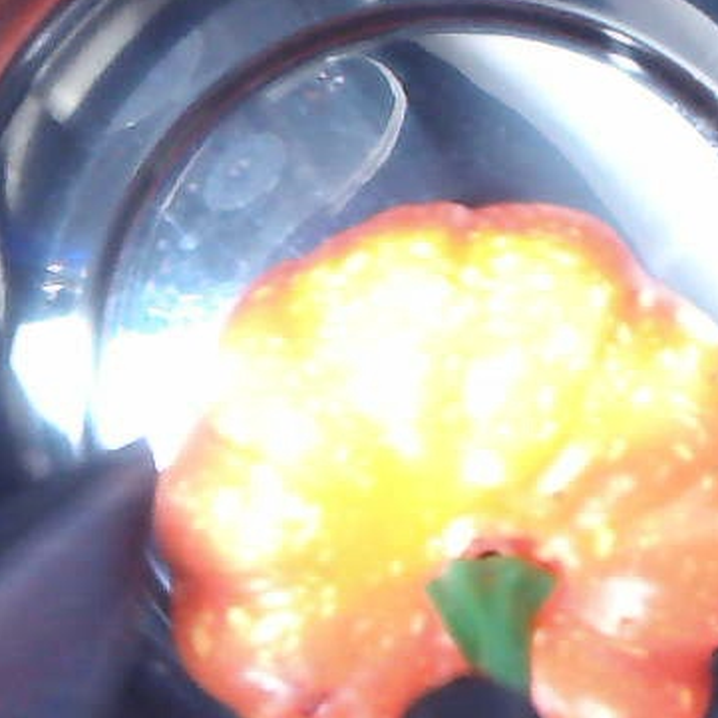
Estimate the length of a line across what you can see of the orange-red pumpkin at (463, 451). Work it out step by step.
Physical size ≈ 5.1 cm
Endpoints: (463, 205), (463, 671)
Size in pixels = 671 − 205 = 466 px
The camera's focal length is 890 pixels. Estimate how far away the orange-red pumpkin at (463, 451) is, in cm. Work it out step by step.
Depth = focal length × physical size ÷ size in pixels = 890 × 5.1 ÷ 466 = 9.7 cm
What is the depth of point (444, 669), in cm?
9.4
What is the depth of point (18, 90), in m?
0.138
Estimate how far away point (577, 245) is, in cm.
10.3
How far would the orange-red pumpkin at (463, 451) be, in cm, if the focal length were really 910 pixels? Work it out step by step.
Depth = focal length × physical size ÷ size in pixels = 910 × 5.1 ÷ 466 = 10.0 cm
